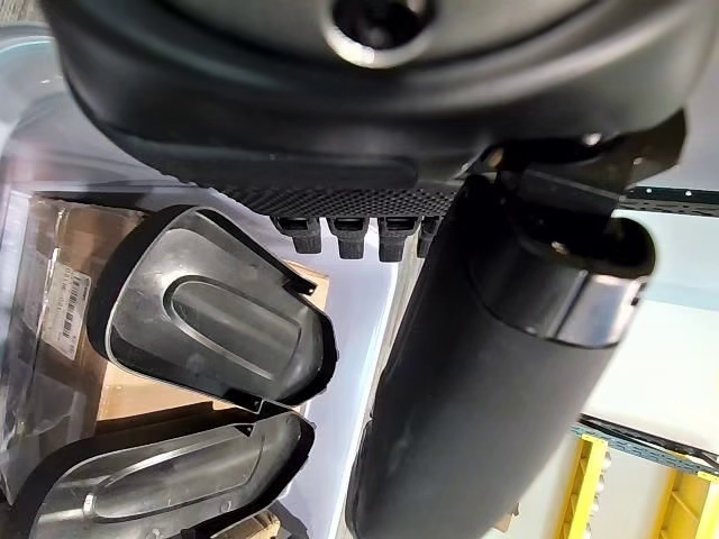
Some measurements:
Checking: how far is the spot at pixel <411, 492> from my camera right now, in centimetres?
7.8
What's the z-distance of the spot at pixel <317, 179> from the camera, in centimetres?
6.1
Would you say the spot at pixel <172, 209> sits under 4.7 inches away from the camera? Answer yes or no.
No
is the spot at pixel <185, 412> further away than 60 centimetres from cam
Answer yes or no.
No
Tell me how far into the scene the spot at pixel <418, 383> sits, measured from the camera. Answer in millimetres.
69
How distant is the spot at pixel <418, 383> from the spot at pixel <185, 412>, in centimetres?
31.8
